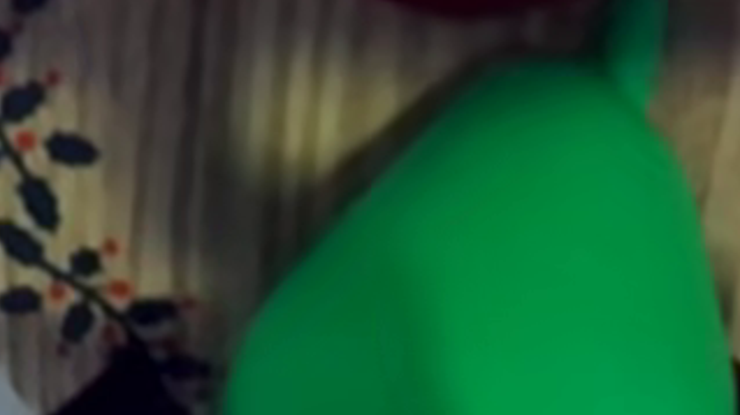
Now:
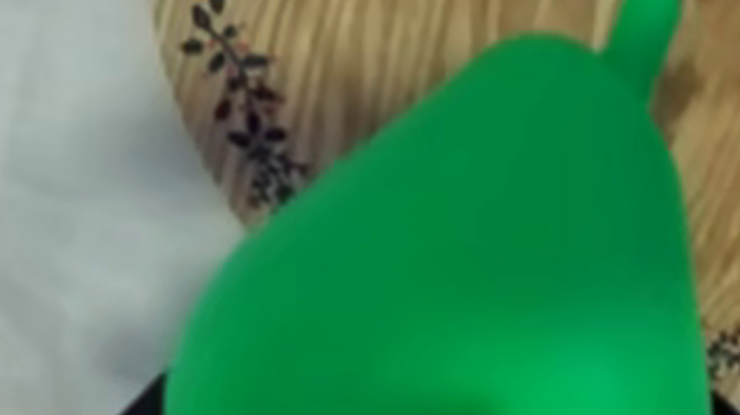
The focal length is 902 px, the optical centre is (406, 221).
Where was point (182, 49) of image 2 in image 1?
[1, 308]
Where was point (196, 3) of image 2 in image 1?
[0, 215]
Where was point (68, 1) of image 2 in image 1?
out of view
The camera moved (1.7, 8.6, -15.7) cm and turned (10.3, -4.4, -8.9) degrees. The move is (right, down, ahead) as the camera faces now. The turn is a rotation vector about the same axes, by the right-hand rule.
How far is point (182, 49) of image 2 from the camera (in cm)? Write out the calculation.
Match in image 1: (1, 308)
Lens distortion: too large to triangulate
Depth: about 29.1 cm
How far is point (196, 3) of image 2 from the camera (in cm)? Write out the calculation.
Match in image 1: (0, 215)
Lens distortion: too large to triangulate
Depth: about 28.7 cm
